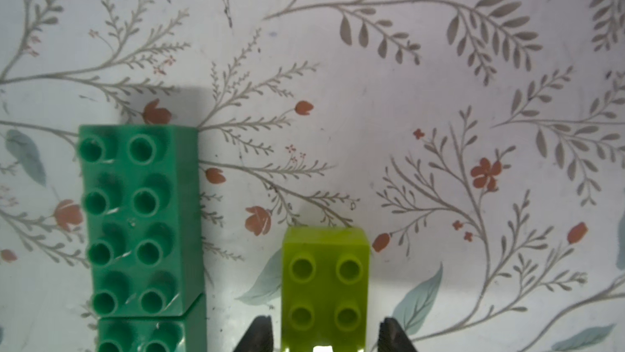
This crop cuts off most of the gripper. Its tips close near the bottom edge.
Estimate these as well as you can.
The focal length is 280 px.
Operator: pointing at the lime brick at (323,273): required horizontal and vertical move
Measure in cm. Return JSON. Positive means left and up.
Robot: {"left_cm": 0.1, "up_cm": 1.8}
